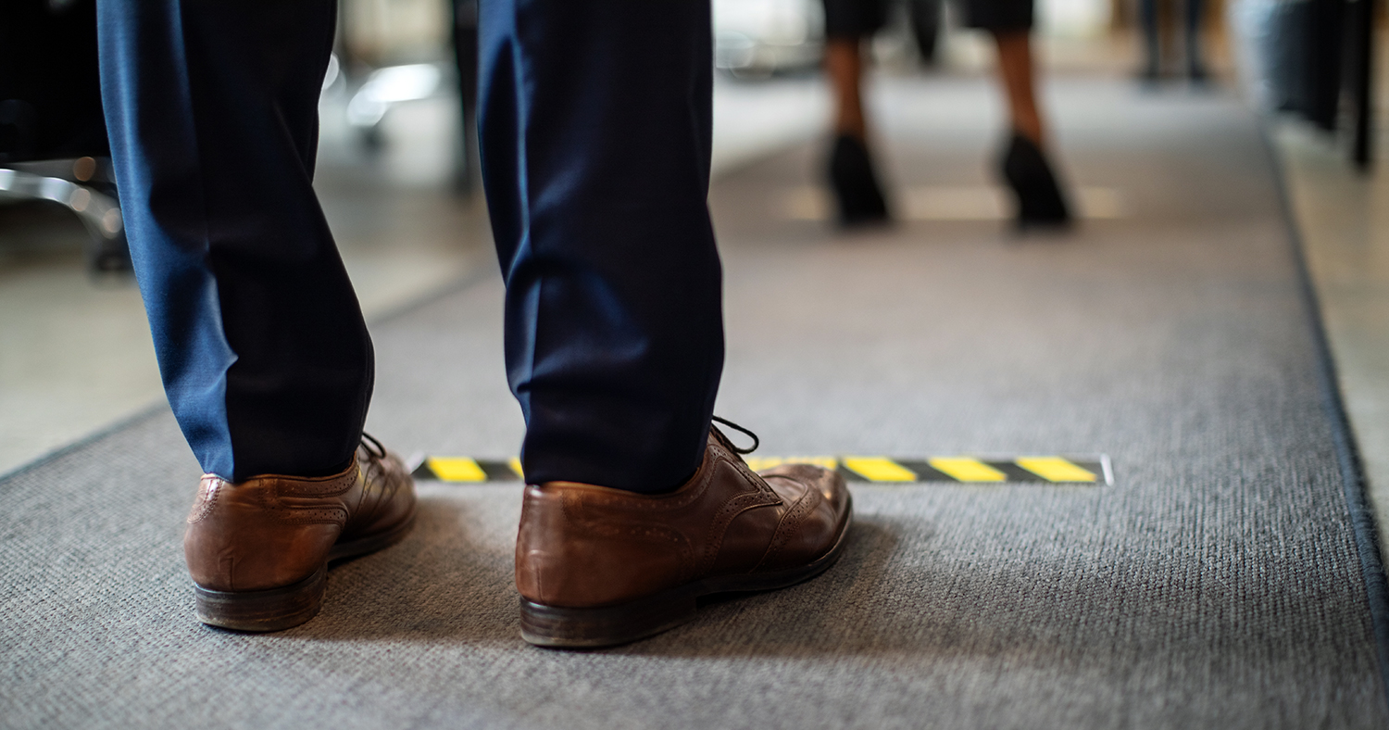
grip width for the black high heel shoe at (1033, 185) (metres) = 0.07
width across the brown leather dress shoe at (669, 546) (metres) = 0.10
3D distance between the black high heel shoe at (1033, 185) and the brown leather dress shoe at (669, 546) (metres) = 1.65
